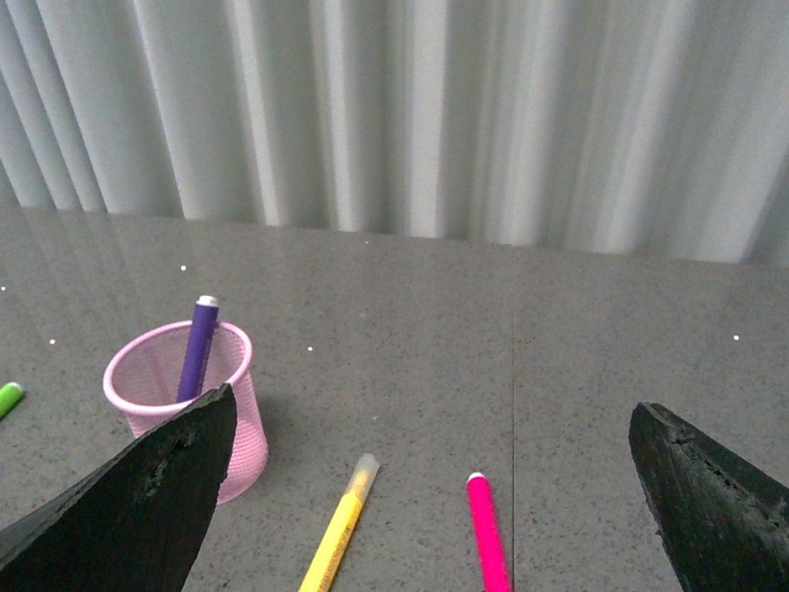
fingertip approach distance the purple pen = 19.2 centimeters.
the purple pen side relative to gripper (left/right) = Left.
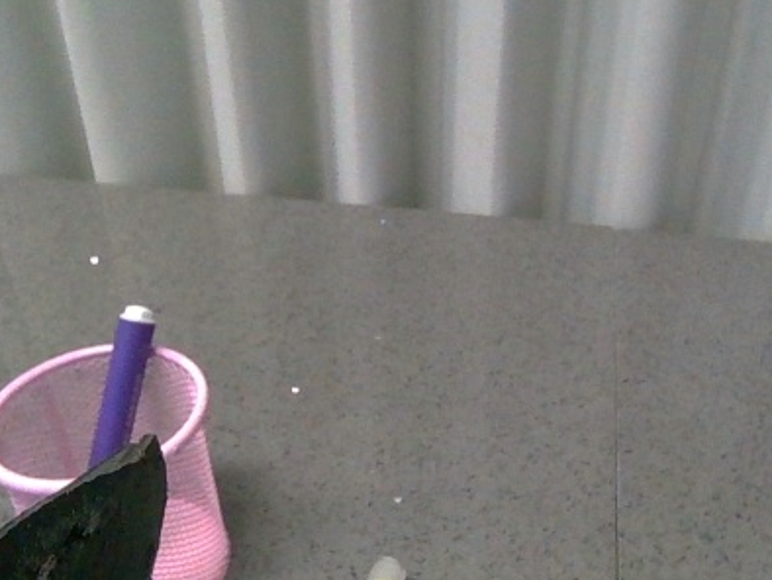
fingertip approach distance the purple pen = 19.0 centimeters.
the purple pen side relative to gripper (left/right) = Left.
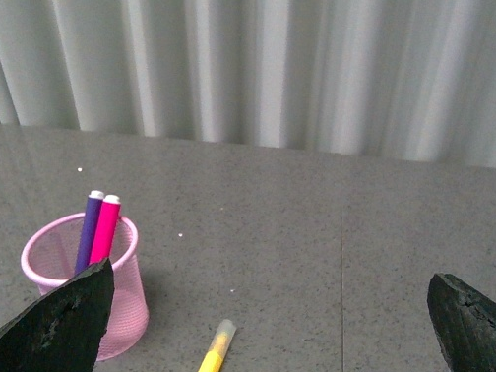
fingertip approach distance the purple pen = 19.9 centimeters.
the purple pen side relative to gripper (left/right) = Left.
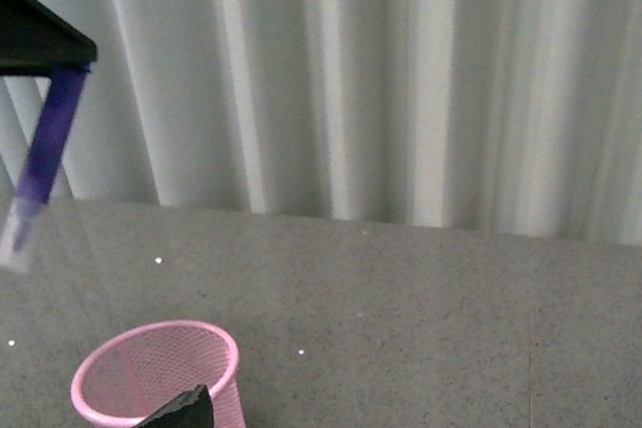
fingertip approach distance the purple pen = 18.1 centimeters.
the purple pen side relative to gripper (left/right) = Left.
